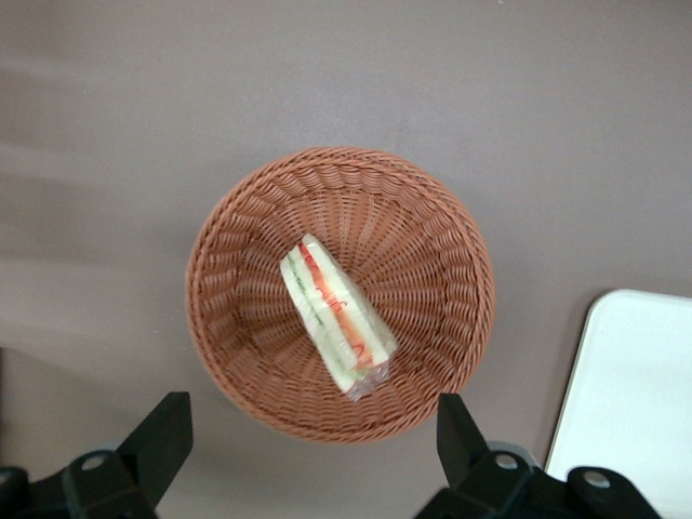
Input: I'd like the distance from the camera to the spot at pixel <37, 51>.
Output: 0.408 m.
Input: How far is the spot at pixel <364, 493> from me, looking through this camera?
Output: 0.503 m.
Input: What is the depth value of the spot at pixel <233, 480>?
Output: 0.501 m.
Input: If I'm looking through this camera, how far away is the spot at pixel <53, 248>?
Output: 0.446 m.
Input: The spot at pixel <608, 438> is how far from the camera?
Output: 0.483 m.
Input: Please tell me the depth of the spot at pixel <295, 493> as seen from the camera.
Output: 0.503 m.
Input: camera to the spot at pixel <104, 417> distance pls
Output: 0.485 m.
